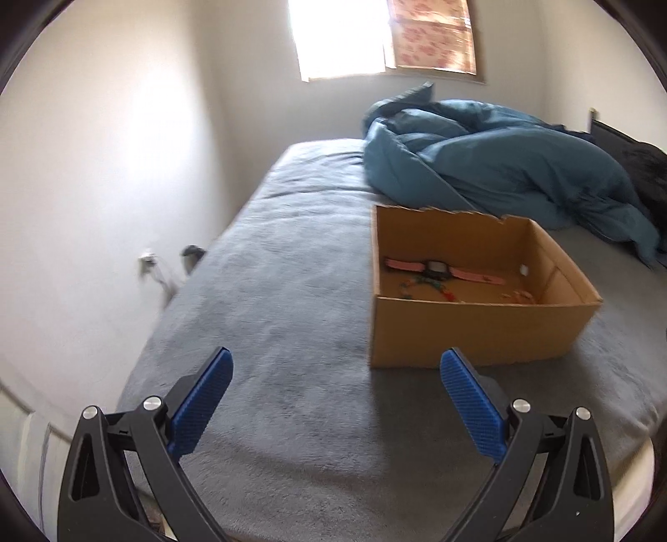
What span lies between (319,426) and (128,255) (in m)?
1.174

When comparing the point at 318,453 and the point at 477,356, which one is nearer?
the point at 318,453

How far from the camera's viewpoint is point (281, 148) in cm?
181.9

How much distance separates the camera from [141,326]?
958 mm

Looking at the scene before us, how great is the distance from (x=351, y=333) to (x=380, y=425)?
127 mm

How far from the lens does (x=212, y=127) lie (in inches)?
58.87

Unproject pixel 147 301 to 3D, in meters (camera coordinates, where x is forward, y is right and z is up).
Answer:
(1.017, -0.917, -0.106)

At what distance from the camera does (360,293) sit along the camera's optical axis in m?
0.376

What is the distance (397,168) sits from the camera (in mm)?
611

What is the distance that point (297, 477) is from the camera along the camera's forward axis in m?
0.186

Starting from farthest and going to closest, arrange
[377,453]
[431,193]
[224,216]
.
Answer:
[224,216] > [431,193] > [377,453]

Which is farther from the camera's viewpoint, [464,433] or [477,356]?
[477,356]

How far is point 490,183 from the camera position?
19.99 inches

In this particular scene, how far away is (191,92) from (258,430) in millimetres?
1907

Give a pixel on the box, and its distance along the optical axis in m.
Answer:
[475, 334], 0.220 m

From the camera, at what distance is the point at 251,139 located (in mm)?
1766

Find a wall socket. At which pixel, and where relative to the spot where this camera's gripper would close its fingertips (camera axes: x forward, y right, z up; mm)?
[148,261], offset (878, -902, 127)

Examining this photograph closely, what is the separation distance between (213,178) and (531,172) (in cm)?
183.1

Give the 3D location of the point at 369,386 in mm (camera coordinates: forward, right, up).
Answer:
(258, 39, -115)

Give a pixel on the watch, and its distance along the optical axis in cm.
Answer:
(442, 271), 38.9 cm
